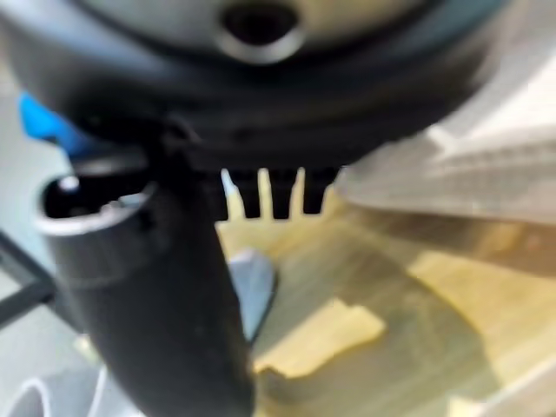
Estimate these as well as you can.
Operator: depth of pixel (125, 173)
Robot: 5.3 cm
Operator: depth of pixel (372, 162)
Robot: 12.4 cm
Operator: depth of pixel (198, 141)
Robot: 5.4 cm
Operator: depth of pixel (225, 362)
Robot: 6.8 cm
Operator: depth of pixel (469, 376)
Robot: 6.3 cm
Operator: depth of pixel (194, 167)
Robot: 6.0 cm
